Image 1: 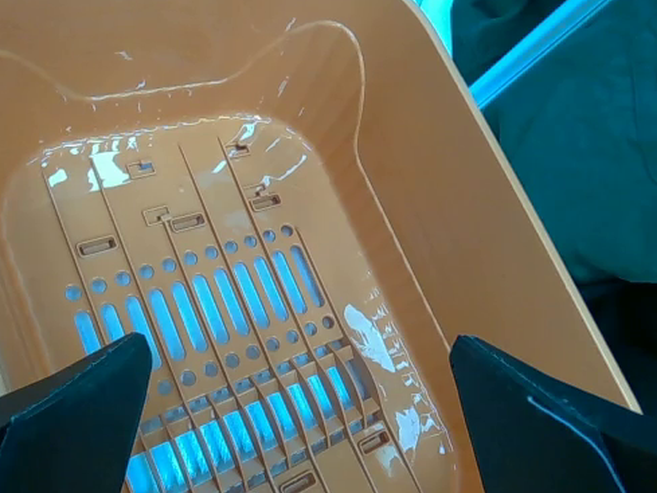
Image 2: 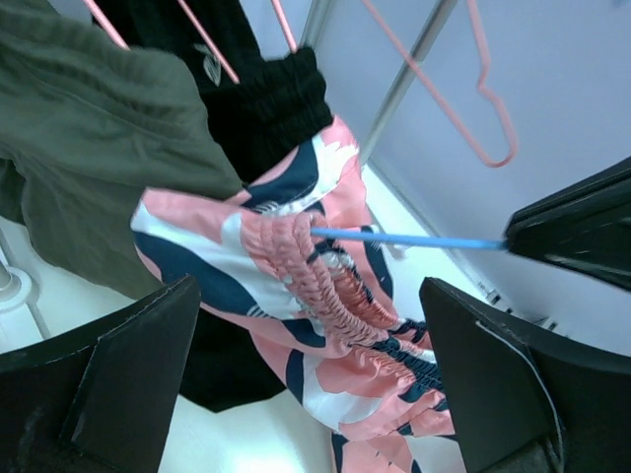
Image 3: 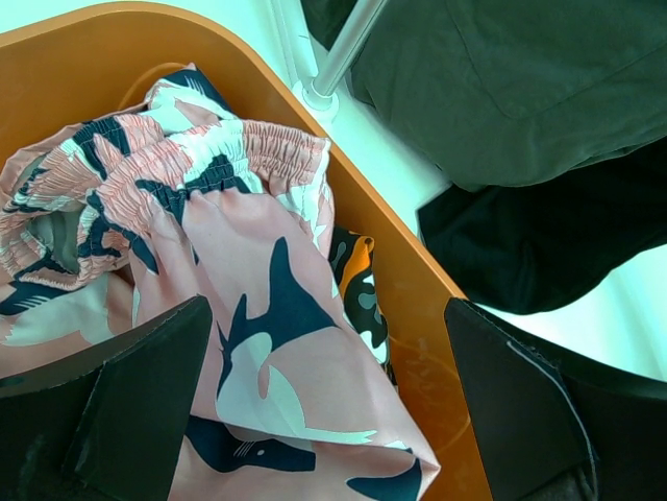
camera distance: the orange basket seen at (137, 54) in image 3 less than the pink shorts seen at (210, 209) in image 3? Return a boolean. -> False
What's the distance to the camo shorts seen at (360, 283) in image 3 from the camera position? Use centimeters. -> ~25.5 centimetres.
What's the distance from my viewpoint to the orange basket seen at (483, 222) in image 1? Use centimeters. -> ~32.3 centimetres.
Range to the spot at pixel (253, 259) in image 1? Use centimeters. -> ~38.3 centimetres.
